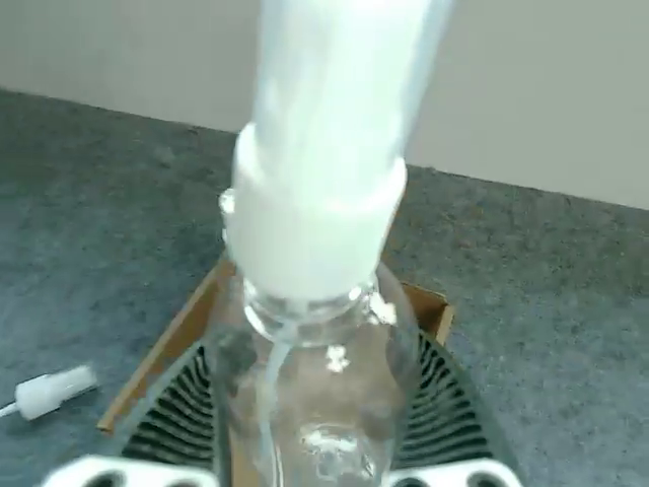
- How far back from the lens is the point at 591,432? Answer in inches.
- The depth is 11.2 in.
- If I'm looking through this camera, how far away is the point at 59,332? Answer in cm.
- About 31.4 cm.
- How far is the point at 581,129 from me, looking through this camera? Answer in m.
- It's roughly 0.354 m from the lens.
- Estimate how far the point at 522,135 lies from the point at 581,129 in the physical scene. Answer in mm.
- Estimated: 42 mm.
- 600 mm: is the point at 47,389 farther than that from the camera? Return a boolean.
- False
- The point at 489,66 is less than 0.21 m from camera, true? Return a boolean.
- False
